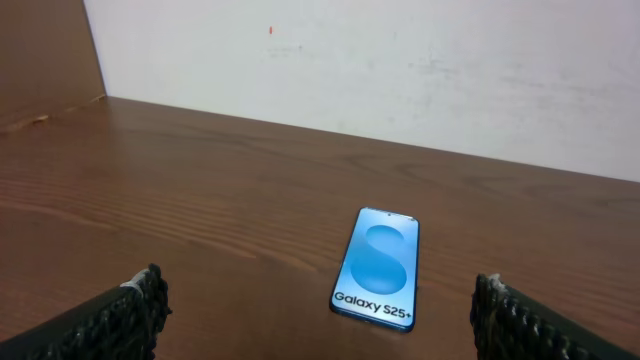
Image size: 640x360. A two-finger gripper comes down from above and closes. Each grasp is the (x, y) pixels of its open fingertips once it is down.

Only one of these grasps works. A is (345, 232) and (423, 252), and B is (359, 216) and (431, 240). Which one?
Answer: A

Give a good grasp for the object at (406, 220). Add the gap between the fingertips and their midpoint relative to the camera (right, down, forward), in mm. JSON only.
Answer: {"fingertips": [[339, 248], [423, 271]], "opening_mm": 90, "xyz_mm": [61, 83, 342]}

